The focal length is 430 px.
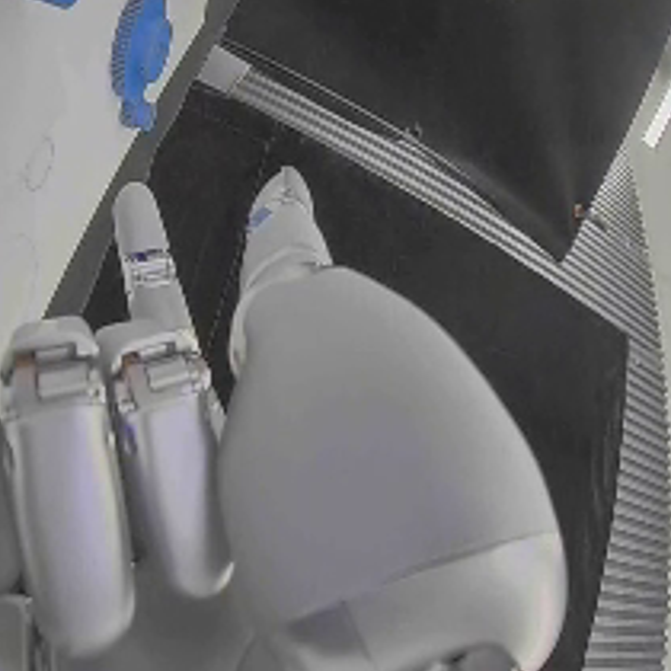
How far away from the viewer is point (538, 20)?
0.94m

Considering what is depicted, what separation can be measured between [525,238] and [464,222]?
0.28 meters

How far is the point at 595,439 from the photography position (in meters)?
1.27

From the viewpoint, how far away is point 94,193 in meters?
0.26

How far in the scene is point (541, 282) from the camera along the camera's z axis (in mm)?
1351

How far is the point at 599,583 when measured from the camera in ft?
3.71

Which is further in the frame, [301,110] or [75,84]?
[301,110]

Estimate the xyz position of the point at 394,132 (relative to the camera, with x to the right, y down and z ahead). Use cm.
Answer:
(18.4, -47.5, 121.9)

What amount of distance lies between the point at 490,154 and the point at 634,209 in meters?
1.13

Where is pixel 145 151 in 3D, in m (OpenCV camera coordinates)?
(-0.169, -0.131, 0.346)

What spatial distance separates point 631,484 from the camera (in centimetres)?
129.8

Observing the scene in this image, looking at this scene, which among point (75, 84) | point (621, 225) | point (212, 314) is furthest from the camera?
point (621, 225)

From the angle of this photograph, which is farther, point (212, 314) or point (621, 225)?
point (621, 225)

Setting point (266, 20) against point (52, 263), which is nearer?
point (52, 263)

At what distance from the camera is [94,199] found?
0.861ft

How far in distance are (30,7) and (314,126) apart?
3.723 ft

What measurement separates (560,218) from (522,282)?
241 millimetres

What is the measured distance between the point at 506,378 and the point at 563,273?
0.50m

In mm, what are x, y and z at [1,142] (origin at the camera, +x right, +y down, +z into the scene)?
(-129, -58, 127)

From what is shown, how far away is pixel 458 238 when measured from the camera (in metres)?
1.25

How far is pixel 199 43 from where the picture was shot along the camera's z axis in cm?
39.0

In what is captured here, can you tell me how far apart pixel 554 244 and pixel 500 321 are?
39.9 cm

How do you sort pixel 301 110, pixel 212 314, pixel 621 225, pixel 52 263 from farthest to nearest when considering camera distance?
1. pixel 621 225
2. pixel 301 110
3. pixel 212 314
4. pixel 52 263
